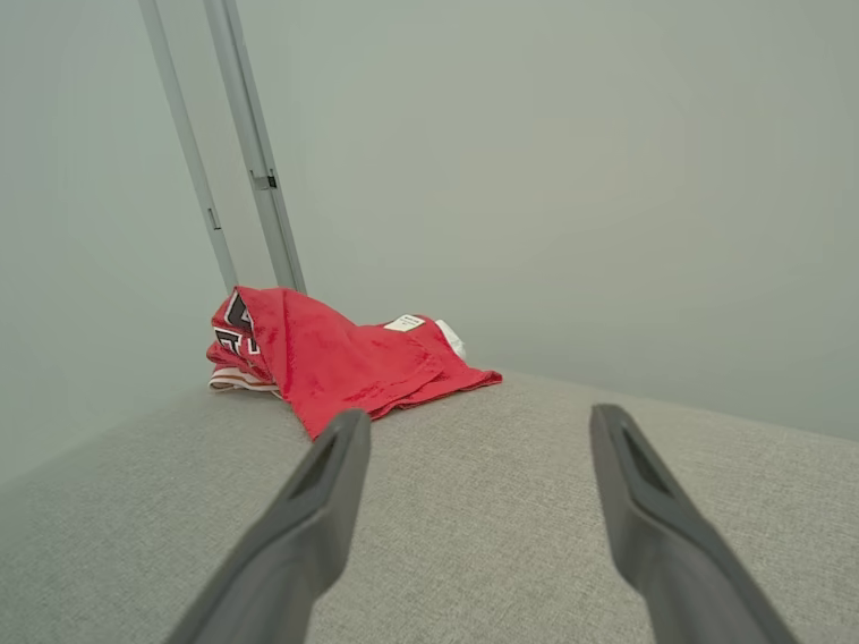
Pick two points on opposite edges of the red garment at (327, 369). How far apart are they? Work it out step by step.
True span ≈ 20.8 cm
Opposite edges: (212, 344), (446, 395)
Span in pixels = sqrt((446 - 212)^2 + (395 - 344)^2) = 239 px
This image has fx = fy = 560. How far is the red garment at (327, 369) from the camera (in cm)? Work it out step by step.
Distance from the camera = focal length * true span / span in pixels = 560 * 20.8 / 239 = 48.7 cm
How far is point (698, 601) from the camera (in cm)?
7.0
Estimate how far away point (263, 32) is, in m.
0.853
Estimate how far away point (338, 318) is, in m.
0.512
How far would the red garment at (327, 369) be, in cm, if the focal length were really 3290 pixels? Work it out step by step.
Distance from the camera = focal length * true span / span in pixels = 3290 * 20.8 / 239 = 286.3 cm
